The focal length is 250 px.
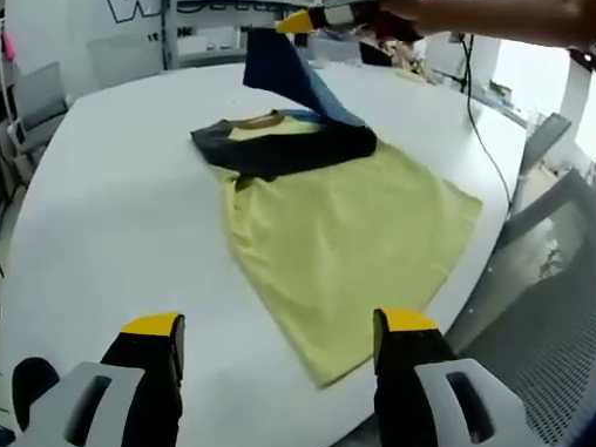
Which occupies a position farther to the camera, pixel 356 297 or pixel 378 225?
pixel 378 225

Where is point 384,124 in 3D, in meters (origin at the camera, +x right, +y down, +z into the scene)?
(0.206, -0.225, 0.527)

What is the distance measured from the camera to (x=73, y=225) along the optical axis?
0.215 meters

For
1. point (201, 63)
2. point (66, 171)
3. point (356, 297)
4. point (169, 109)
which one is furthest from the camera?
point (201, 63)

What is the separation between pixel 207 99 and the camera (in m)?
0.552

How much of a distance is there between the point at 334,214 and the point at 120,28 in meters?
2.748

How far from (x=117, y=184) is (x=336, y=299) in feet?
1.032

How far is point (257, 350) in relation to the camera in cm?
17.0

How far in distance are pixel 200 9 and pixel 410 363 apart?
3022mm

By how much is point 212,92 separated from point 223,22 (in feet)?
7.826

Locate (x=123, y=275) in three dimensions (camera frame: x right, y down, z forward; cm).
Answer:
(-16.2, 5.3, 19.1)

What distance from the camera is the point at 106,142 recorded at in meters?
0.362

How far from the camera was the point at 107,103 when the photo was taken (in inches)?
21.05

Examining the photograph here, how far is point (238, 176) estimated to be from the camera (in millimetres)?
296

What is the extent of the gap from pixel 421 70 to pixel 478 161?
1.746 m

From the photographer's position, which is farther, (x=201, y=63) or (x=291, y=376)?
(x=201, y=63)

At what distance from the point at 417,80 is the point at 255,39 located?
1.444 m

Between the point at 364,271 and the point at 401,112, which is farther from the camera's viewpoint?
the point at 401,112

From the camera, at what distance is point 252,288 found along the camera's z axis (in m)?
0.207

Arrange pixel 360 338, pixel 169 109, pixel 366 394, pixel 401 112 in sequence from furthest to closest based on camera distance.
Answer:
pixel 401 112 > pixel 169 109 > pixel 360 338 > pixel 366 394

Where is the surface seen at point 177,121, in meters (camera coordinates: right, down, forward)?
(-0.245, -0.207, 0.437)

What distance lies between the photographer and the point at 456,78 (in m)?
1.587

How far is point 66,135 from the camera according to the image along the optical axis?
15.06 inches
